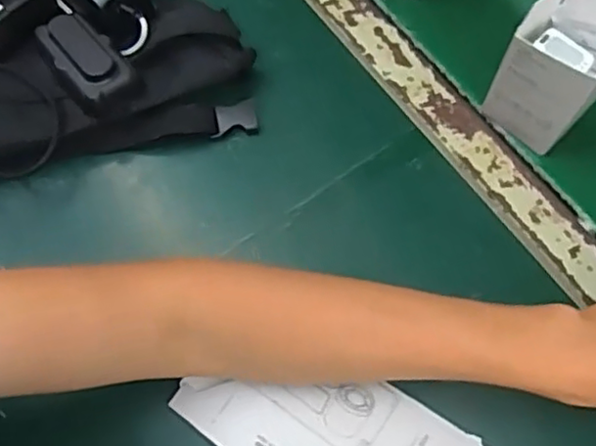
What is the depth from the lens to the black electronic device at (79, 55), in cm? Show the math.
Opposite edges: (56, 16), (114, 97)
Physical span across the line of sight ≈ 7.8 cm
Apparent span = √((114 − 56)² + (97 − 16)²) = 100 px
Focal length ≈ 640 px
Distance from the camera = focal length × physical span / apparent span = 640 × 7.8 / 100 = 49.9 cm
